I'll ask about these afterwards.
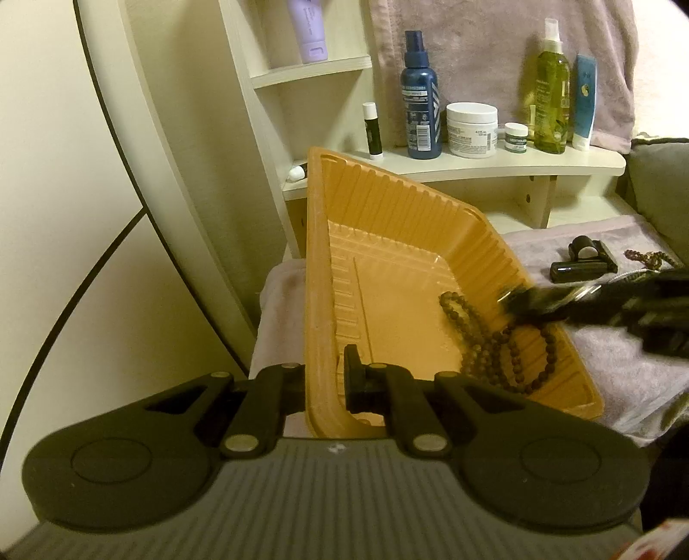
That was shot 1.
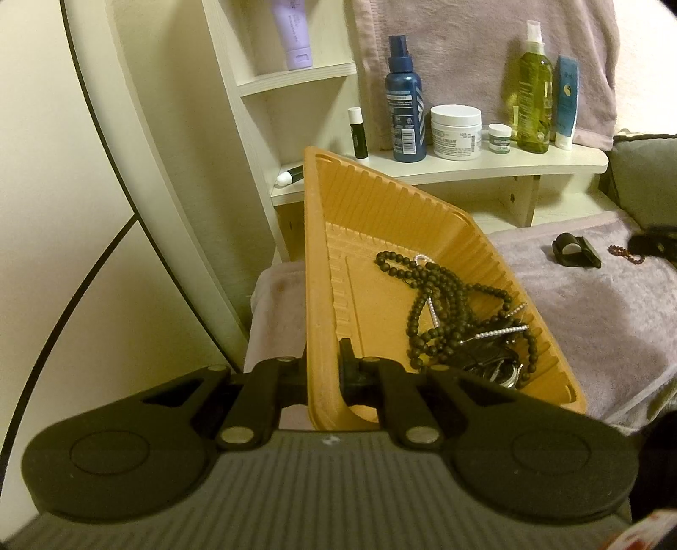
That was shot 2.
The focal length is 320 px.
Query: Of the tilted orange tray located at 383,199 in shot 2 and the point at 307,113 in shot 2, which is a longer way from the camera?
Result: The more distant is the point at 307,113 in shot 2.
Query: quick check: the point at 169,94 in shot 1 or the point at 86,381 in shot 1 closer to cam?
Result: That's the point at 86,381 in shot 1.
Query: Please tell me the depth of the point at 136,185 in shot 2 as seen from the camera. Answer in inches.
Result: Close to 15.7 inches.
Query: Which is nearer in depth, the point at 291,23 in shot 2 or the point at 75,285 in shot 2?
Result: The point at 291,23 in shot 2 is closer to the camera.
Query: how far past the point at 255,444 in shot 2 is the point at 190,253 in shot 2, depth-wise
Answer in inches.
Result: Something like 16.8 inches.
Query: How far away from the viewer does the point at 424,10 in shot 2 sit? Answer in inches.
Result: 10.8 inches from the camera.
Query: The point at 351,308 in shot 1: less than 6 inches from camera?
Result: No.
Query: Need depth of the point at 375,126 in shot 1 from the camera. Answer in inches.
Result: Close to 13.7 inches.
